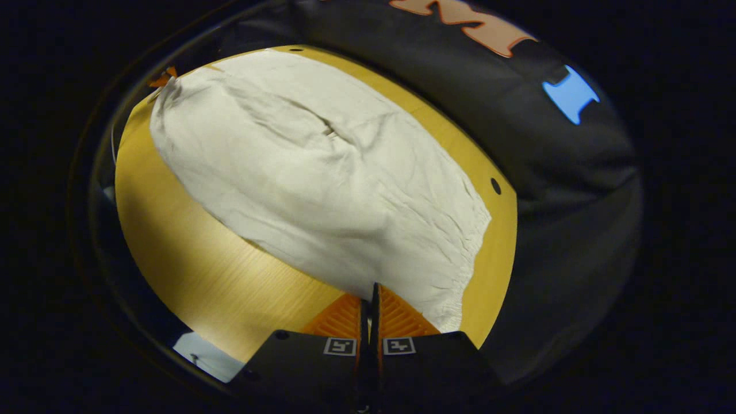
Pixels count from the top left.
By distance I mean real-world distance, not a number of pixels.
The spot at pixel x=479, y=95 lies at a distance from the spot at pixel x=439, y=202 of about 0.37 meters.
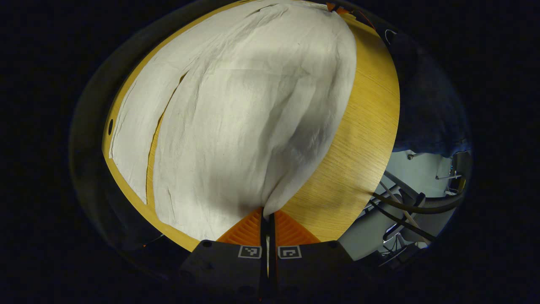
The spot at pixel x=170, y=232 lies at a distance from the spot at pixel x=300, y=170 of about 0.28 meters.
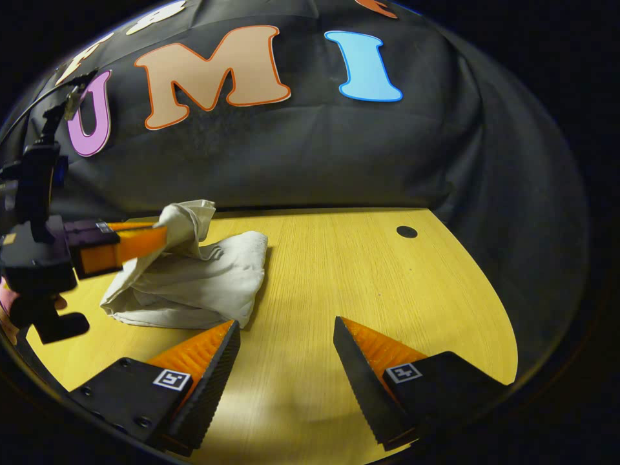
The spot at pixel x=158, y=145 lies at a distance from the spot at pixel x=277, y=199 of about 0.36 meters.
